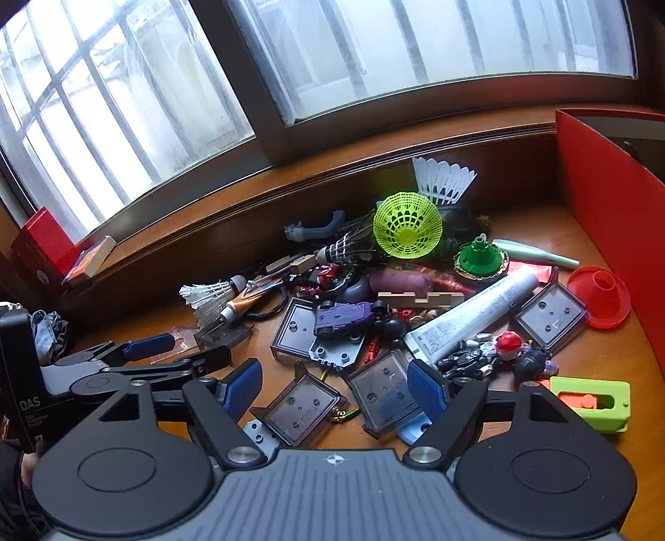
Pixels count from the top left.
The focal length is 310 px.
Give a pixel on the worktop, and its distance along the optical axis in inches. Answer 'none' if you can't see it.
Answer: (582, 358), 7 inches
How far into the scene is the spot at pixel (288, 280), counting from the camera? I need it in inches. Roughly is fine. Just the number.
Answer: 14
